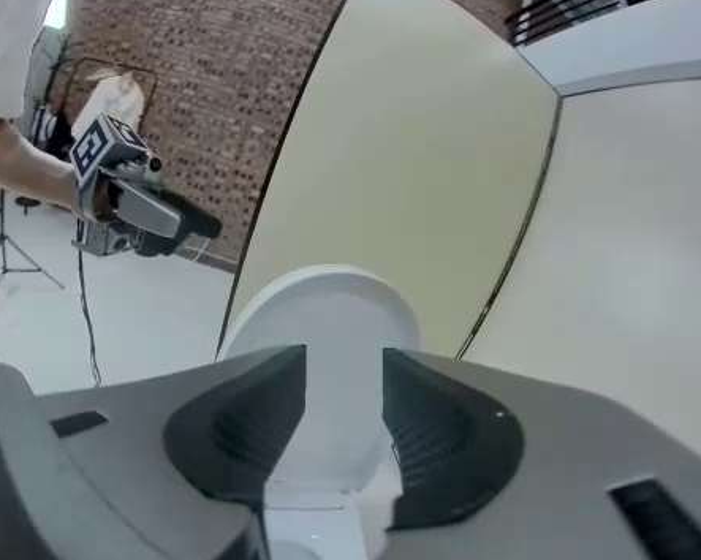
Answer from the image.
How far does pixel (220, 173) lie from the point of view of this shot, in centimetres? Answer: approx. 168.9 centimetres
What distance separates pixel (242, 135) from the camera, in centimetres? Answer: approx. 160.0 centimetres
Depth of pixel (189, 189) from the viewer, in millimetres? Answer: approx. 1681 millimetres
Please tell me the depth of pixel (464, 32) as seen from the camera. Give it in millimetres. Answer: approx. 433 millimetres
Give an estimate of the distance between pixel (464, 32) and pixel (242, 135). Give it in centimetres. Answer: approx. 175.0 centimetres
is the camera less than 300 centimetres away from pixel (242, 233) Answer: yes
